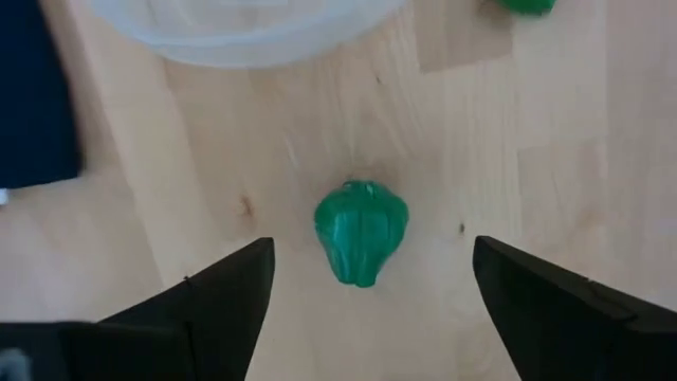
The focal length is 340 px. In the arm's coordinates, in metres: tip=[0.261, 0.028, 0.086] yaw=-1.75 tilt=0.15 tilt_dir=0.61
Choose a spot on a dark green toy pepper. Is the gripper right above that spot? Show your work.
Dark green toy pepper: at (361, 213)
Going straight down, the gripper lands at: (374, 195)
Error right in the picture ≈ -0.007 m
Error up in the picture ≈ -0.008 m
Picture right, in the arm's axes = (cos(yaw), sin(yaw)) = (cos(-1.75), sin(-1.75)) = (-0.178, -0.984)
Picture up, in the arm's axes = (-sin(yaw), cos(yaw)) = (0.984, -0.178)
Move = error right · picture right + error up · picture up = -0.007 · (-0.178, -0.984) + (-0.008) · (0.984, -0.178) = (-0.007, 0.008) m
Goal = tip + move = (0.261, 0.028) + (-0.007, 0.008) = (0.254, 0.036) m
Length of the move = √((-0.007)² + 0.008²) = 0.011 m
Lined up (within 0.02 m)? 0.011 < 0.02, so yes
